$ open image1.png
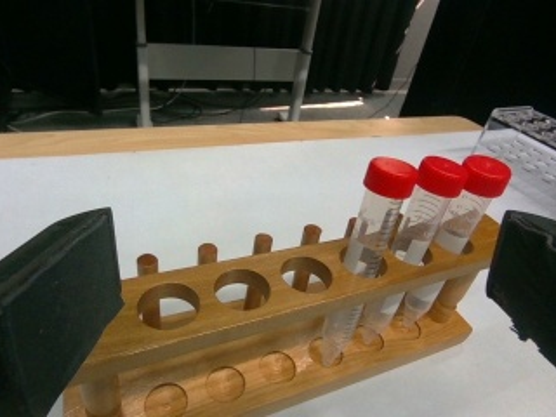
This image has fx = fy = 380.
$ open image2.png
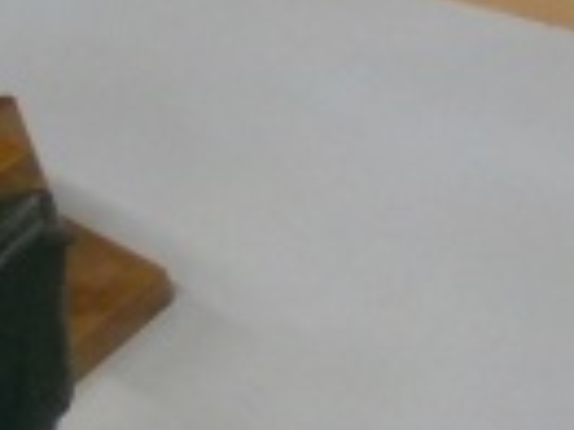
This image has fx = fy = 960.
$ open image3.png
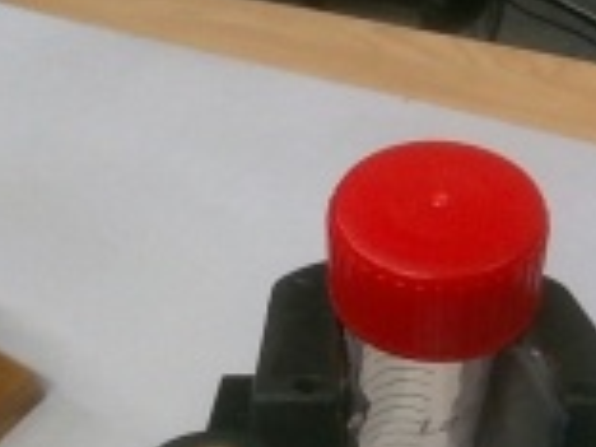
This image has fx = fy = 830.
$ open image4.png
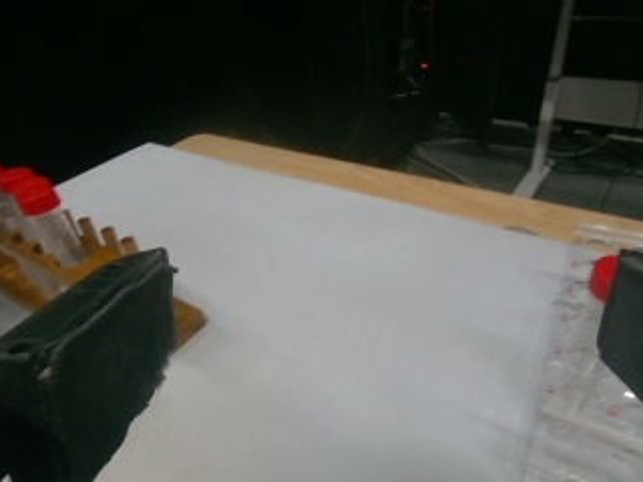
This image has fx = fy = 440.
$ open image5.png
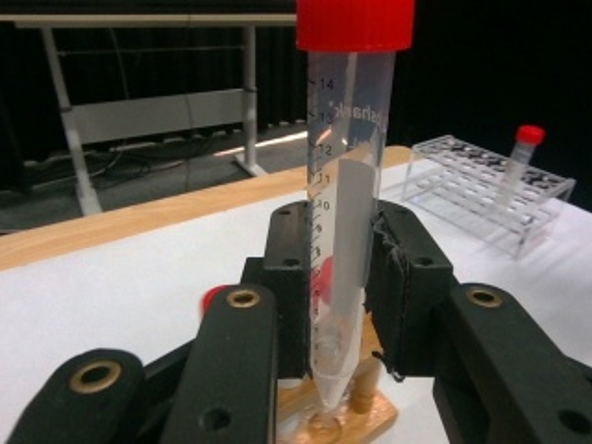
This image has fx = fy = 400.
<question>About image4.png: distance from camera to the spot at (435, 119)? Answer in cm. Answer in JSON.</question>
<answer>{"value_cm": 213.3}</answer>
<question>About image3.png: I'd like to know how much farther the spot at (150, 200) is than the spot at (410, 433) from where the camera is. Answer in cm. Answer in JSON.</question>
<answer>{"value_cm": 32.1}</answer>
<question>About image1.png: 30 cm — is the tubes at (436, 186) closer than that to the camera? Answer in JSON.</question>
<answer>{"value": true}</answer>
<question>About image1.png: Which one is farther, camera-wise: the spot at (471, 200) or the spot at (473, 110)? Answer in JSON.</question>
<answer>{"value": "spot at (473, 110)"}</answer>
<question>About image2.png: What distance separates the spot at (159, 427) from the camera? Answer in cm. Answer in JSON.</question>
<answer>{"value_cm": 30.1}</answer>
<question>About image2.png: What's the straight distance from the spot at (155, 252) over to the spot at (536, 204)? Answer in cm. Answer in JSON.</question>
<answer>{"value_cm": 14.3}</answer>
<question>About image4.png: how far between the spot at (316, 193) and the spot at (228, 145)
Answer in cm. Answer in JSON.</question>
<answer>{"value_cm": 25.8}</answer>
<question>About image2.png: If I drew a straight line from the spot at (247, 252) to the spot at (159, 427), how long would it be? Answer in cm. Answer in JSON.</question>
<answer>{"value_cm": 7.9}</answer>
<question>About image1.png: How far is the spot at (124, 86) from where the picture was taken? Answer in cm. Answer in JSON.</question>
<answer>{"value_cm": 208.0}</answer>
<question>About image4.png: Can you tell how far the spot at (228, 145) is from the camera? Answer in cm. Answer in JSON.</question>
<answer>{"value_cm": 69.2}</answer>
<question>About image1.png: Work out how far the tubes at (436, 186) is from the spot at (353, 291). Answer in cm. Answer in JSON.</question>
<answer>{"value_cm": 5.8}</answer>
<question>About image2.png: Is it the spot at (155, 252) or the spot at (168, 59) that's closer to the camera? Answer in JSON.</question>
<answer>{"value": "spot at (155, 252)"}</answer>
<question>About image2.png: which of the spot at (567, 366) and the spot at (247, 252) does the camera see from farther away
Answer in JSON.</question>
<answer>{"value": "spot at (247, 252)"}</answer>
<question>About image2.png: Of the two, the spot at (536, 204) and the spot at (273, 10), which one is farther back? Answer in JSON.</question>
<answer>{"value": "spot at (273, 10)"}</answer>
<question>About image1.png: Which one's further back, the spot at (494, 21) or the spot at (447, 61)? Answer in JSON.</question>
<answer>{"value": "spot at (447, 61)"}</answer>
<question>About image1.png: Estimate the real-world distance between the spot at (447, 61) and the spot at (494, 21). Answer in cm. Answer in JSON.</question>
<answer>{"value_cm": 20.0}</answer>
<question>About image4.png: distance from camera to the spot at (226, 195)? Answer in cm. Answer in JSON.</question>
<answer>{"value_cm": 52.0}</answer>
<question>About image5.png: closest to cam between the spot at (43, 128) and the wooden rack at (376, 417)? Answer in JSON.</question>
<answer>{"value": "wooden rack at (376, 417)"}</answer>
